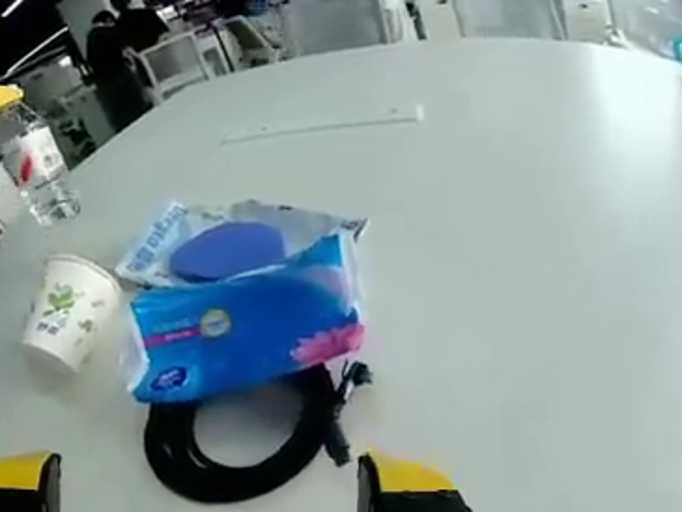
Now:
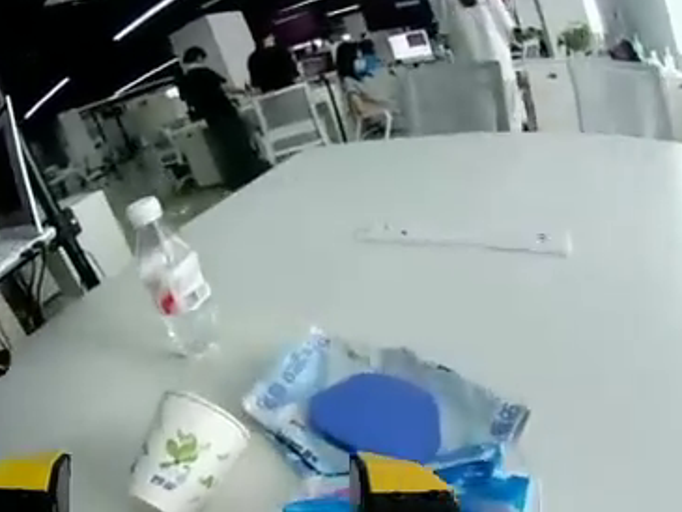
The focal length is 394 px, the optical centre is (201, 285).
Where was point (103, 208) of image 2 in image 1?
[6, 179]
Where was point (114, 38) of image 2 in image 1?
[3, 15]
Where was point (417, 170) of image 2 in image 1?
[286, 84]
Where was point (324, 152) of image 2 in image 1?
[203, 85]
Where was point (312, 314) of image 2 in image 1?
[176, 197]
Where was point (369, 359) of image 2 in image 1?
[222, 216]
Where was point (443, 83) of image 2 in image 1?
[324, 12]
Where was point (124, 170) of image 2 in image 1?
hidden
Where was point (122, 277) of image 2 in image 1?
[22, 220]
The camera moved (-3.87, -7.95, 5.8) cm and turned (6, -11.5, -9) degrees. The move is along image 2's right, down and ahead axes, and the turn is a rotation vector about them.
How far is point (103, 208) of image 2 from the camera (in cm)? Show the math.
Same point in image 1: (6, 179)
Lens distortion: too large to triangulate
Depth by eye ≈ 215.2 cm
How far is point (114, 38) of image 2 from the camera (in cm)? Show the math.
Same point in image 1: (3, 15)
Lens distortion: too large to triangulate
Depth by eye ≈ 452.6 cm
